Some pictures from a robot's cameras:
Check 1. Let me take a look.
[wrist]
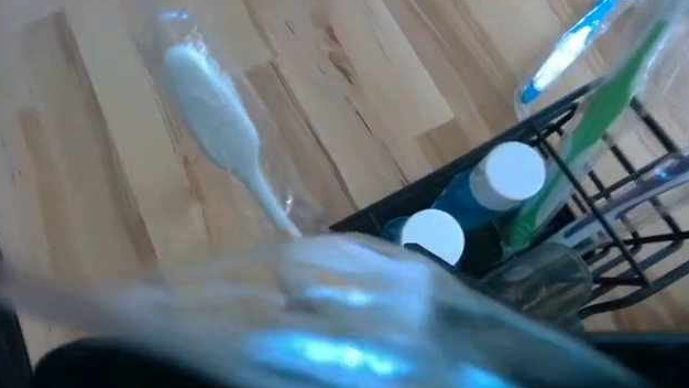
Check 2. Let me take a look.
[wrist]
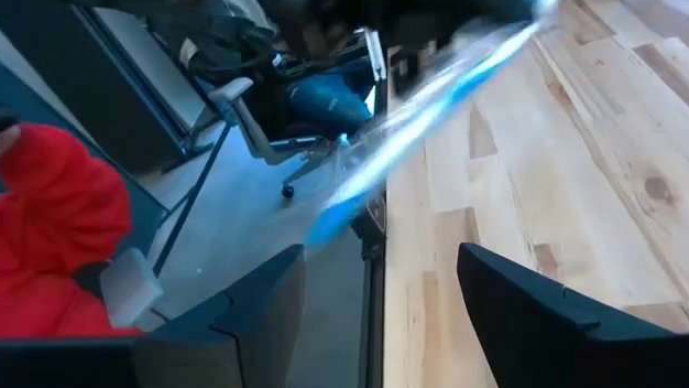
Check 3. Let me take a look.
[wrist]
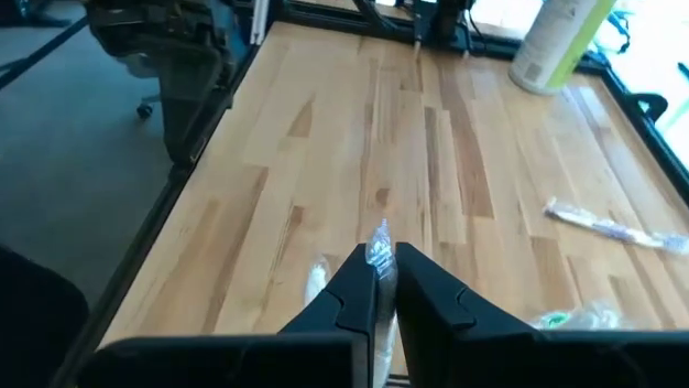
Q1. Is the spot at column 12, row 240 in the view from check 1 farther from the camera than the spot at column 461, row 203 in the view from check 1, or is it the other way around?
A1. the spot at column 12, row 240 in the view from check 1

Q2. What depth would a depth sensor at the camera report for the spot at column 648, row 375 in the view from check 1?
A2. around 35 millimeters

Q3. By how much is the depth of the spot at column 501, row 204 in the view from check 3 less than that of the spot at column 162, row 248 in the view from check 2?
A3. 1455 millimeters

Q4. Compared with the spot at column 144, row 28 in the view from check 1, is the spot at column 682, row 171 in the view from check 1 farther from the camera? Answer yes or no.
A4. no

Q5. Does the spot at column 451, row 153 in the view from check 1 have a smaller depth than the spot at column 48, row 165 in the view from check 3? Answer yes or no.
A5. yes

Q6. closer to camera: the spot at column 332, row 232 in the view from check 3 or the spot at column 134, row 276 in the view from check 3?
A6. the spot at column 134, row 276 in the view from check 3

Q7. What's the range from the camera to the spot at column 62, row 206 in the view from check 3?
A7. around 1340 millimeters

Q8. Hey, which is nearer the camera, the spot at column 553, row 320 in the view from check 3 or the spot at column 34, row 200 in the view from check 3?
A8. the spot at column 553, row 320 in the view from check 3

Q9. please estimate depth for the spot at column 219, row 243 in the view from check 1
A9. around 232 millimeters

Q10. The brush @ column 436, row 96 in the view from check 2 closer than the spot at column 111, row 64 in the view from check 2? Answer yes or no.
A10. yes

